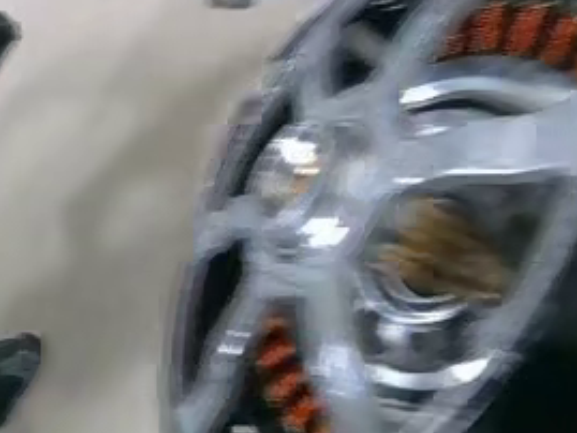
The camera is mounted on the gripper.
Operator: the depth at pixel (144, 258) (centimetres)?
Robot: Around 20.2 cm.
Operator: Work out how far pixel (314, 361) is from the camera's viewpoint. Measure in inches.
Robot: Around 4.3 in.
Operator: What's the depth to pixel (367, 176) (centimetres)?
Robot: Around 11.0 cm.
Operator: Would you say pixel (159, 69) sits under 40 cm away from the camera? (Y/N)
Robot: Y.
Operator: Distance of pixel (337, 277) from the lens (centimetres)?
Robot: Around 10.8 cm.
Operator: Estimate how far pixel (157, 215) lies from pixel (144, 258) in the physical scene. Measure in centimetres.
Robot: Around 1.1 cm.
